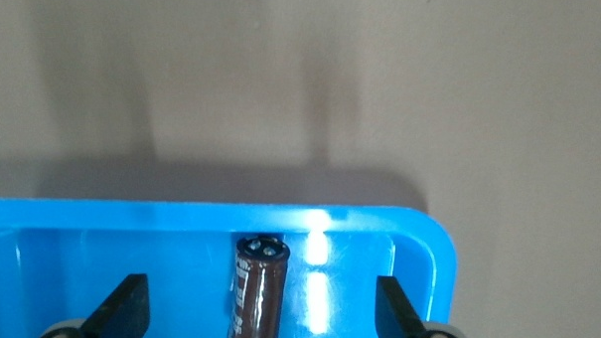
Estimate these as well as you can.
- the brown capacitor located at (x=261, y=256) depth value: 8 in
